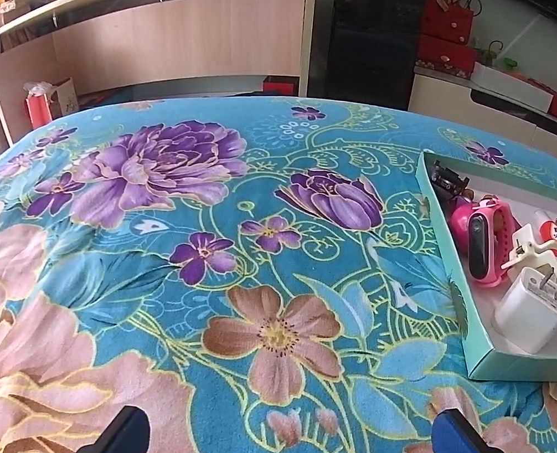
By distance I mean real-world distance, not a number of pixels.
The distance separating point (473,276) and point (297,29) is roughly 141.1 cm.
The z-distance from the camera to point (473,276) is 21.0 cm.
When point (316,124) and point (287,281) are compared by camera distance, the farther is point (316,124).
